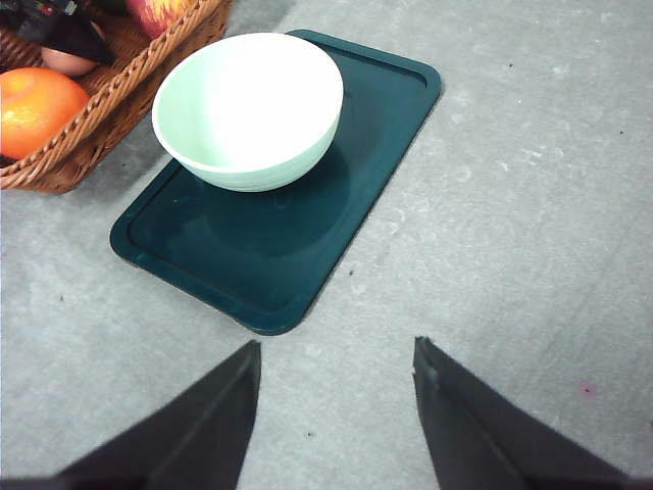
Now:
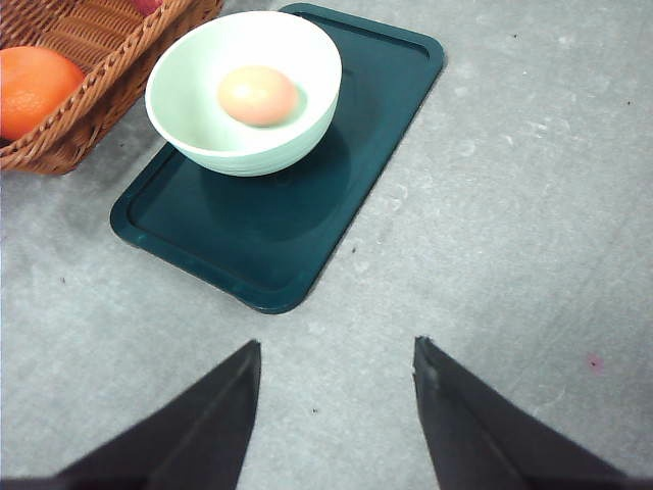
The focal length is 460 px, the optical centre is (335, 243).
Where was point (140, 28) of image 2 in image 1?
[145, 51]
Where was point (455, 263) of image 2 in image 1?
[451, 287]
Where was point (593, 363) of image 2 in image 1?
[587, 390]
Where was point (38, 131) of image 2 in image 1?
[41, 151]
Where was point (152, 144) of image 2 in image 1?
[154, 164]
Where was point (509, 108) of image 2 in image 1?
[504, 136]
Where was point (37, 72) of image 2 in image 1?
[42, 93]
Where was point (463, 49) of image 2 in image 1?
[460, 77]
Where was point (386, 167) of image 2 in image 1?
[383, 191]
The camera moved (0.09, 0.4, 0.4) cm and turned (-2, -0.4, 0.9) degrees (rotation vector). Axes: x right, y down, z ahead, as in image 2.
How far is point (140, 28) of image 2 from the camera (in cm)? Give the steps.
In image 1: (145, 51)
Lens distortion: small
Corrected for the turn = (145, 51) rotated by (2, 0.4, -0.9) degrees = (143, 35)
Shift in y = 35 - 28 = 7 px, too small to triangulate
Estimated depth ≈ 34.5 cm
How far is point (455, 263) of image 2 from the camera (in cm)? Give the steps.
In image 1: (451, 287)
Lens distortion: small
Corrected for the turn = (451, 287) rotated by (2, 0.4, -0.9) degrees = (455, 269)
Shift in y = 269 - 263 = 6 px, too small to triangulate
Estimated depth ≈ 30.4 cm
